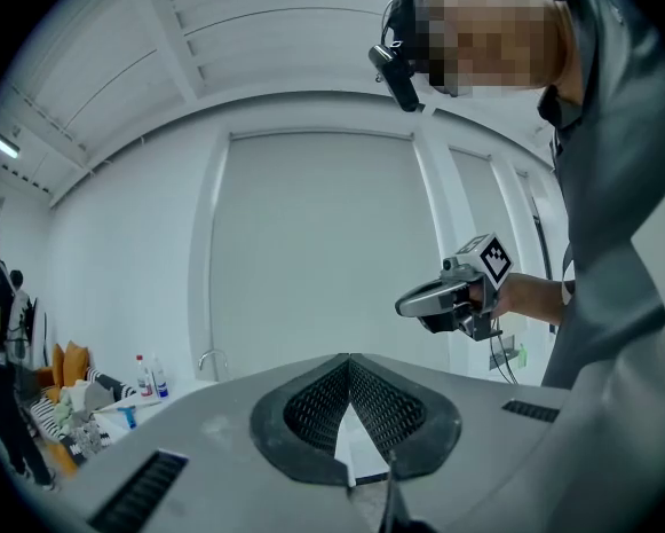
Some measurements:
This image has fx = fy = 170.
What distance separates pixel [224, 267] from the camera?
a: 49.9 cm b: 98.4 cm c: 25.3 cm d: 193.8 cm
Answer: b: 98.4 cm
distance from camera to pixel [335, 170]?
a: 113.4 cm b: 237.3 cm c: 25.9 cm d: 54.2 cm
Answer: a: 113.4 cm
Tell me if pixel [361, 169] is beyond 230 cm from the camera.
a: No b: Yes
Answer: a: No
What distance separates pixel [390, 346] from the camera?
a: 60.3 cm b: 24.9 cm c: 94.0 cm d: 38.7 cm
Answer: c: 94.0 cm
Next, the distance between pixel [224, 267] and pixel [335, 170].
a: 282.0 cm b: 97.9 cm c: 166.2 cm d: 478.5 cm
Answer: b: 97.9 cm
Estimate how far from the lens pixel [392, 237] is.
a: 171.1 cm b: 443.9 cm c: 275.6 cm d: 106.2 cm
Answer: d: 106.2 cm
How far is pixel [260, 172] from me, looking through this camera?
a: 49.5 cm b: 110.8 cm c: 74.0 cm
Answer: b: 110.8 cm
